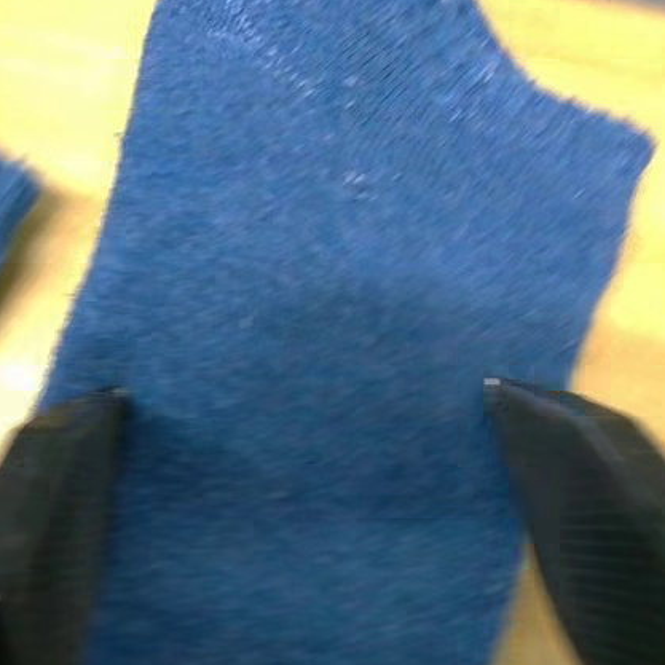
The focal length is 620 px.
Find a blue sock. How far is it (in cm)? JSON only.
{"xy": [361, 224], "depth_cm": 11.1}
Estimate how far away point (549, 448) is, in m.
0.084
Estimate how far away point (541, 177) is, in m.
0.113
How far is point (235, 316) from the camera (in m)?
0.101
